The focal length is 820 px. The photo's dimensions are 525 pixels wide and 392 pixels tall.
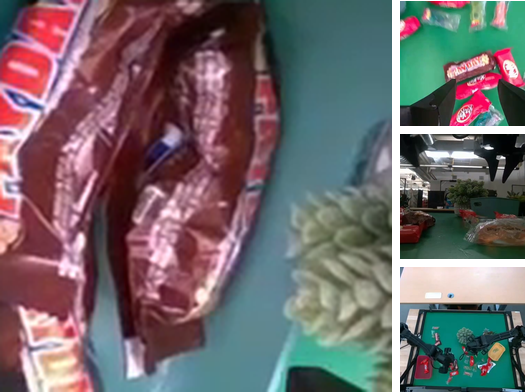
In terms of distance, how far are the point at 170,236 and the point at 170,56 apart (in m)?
0.043

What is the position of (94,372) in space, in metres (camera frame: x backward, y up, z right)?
(-0.218, -0.048, -0.028)

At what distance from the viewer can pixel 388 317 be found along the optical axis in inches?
6.09

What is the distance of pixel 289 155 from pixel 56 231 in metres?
0.065

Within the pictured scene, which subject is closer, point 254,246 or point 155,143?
point 155,143

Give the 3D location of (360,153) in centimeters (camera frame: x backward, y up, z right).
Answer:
(-20.5, 1.0, 3.8)

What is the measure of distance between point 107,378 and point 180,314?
35mm

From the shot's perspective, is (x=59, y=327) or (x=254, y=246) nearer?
(x=59, y=327)

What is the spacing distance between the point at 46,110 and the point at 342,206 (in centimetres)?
6.7

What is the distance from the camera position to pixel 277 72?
0.207 metres

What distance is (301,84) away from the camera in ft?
0.682

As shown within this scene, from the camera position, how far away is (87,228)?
0.194m

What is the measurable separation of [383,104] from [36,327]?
9.5 centimetres

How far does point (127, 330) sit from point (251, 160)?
0.053 meters

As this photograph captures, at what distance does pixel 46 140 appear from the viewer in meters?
0.179

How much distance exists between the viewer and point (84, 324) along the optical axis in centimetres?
20.2

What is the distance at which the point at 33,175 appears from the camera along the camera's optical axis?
0.180 metres

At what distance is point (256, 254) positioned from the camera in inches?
8.83

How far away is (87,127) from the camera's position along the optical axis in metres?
0.183

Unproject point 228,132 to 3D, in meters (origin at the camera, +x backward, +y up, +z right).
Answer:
(-0.196, 0.014, 0.007)
